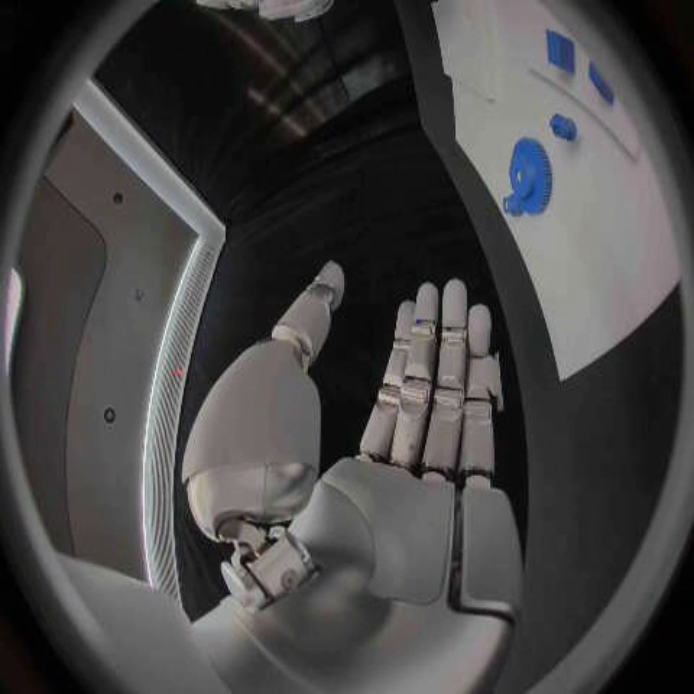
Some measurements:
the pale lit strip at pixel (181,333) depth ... 115.3 centimeters.
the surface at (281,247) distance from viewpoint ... 101.1 centimeters.
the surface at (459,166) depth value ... 31.8 centimeters.
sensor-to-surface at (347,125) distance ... 100.0 centimeters.
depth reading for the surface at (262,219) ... 124.8 centimeters.
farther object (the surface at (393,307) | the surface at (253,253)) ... The surface at (253,253).
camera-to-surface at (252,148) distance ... 103.1 centimeters.
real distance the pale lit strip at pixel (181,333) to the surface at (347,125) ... 166.9 centimeters.
